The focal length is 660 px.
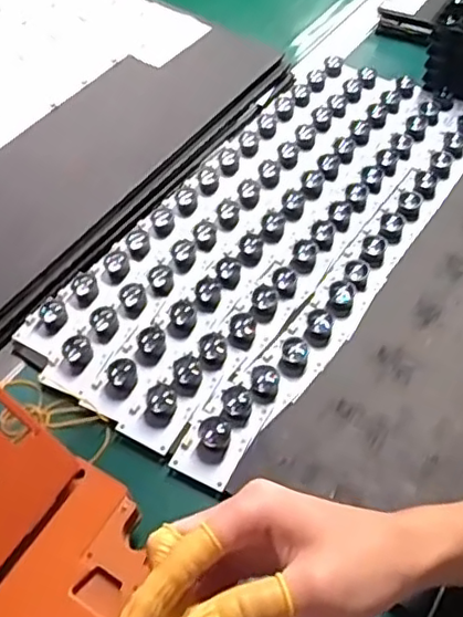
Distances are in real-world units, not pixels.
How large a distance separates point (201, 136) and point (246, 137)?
0.151ft

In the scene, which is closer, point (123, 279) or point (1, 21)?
point (123, 279)

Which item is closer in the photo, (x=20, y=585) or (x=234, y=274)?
(x=20, y=585)

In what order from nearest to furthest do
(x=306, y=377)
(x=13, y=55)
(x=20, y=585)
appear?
1. (x=20, y=585)
2. (x=306, y=377)
3. (x=13, y=55)

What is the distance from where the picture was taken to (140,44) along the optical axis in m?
0.72

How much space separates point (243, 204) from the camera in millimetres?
612

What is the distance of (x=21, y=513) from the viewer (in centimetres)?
41.3

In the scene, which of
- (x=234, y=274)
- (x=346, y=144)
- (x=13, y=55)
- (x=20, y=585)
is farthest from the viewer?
(x=13, y=55)

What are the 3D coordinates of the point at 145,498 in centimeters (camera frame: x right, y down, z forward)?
(-5.9, 13.1, 46.8)

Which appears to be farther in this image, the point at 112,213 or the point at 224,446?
the point at 112,213

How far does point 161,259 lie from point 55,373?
13.3 centimetres

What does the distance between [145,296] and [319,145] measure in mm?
245

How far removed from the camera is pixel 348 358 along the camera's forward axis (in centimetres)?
50.7

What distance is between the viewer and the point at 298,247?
1.845 feet

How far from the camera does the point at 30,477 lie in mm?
416

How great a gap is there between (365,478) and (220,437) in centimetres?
10.3

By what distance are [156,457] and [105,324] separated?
116mm

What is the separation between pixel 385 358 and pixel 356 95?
33.1cm

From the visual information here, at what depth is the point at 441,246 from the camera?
56.1 centimetres

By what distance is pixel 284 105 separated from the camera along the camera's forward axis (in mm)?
684

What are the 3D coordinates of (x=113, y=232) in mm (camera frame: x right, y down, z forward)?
(-107, -69, 600)

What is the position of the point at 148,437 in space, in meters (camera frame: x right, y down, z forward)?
(-0.059, 0.092, 0.482)

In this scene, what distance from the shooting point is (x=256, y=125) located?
66.9 centimetres
